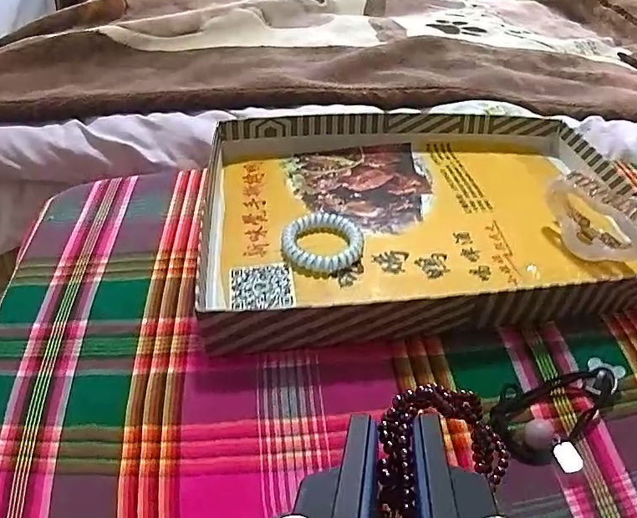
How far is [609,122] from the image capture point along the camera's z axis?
27.11 inches

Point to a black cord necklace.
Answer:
(559, 408)

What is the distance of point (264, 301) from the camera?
30.6cm

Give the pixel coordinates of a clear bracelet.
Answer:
(604, 220)

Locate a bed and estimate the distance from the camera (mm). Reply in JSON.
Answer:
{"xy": [309, 34], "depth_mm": 910}

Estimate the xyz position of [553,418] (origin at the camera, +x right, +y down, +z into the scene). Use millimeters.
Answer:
(122, 84, 239)

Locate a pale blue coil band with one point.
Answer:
(322, 242)

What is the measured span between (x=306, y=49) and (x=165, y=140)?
1.180 feet

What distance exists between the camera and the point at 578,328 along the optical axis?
288 mm

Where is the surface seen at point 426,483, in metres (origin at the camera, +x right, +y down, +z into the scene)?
(0.020, 0.043, 0.090)

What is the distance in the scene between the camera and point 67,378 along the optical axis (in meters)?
0.26

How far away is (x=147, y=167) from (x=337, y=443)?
18.37 inches

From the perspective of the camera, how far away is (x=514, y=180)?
0.42 metres

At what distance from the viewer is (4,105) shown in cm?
57.9

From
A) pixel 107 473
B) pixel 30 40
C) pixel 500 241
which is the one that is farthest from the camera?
pixel 30 40

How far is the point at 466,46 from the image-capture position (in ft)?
3.00

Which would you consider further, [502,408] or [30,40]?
[30,40]

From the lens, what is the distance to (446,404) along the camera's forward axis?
140 millimetres

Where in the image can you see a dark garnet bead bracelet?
(471, 424)

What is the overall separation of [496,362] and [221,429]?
0.15 m

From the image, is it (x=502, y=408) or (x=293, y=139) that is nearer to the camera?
(x=502, y=408)

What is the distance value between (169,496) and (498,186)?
1.114ft

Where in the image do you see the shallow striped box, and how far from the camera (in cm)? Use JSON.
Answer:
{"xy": [446, 315], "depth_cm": 27.3}
